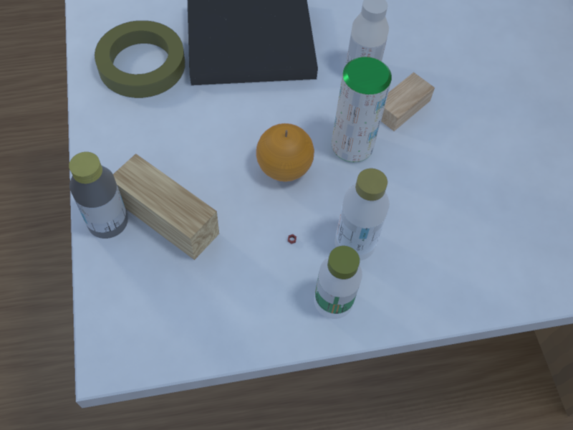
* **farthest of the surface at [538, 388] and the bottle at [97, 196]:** surface at [538, 388]
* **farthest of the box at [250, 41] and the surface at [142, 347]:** box at [250, 41]
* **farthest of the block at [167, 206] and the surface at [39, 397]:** surface at [39, 397]
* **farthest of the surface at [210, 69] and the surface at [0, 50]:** surface at [0, 50]
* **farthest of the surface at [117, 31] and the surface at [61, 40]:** surface at [61, 40]
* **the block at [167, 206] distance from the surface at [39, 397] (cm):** 76.7
